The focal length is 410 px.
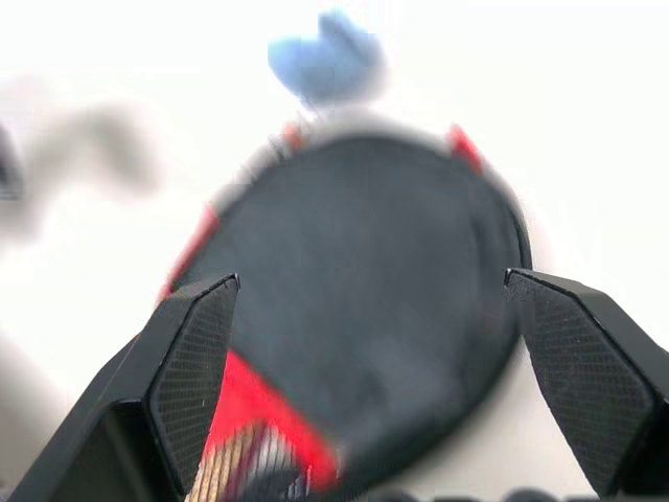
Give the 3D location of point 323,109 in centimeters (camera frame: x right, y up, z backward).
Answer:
(-0.4, 9.3, -26.9)

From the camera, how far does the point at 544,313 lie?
0.289 ft

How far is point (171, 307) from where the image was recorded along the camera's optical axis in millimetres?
75

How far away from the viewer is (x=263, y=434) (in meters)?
0.191

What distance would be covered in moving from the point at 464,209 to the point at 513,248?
31 millimetres

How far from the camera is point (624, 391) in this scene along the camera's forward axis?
65 millimetres

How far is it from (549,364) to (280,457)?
0.138m

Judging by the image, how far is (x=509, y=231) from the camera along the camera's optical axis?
19.8 cm

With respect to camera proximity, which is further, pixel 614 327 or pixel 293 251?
pixel 293 251

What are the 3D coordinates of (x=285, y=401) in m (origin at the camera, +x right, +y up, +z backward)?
(-0.021, -0.071, -0.195)

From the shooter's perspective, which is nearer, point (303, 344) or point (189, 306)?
point (189, 306)

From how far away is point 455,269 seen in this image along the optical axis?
0.199 metres

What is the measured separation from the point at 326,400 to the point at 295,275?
2.65 inches

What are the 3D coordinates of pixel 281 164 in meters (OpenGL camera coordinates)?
(-0.030, 0.054, -0.257)

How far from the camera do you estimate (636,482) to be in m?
0.062

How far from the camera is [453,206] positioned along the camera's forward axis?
21.1cm

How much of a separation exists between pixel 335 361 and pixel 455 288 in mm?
68

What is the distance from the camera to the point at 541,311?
8.9cm

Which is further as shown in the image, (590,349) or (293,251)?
(293,251)
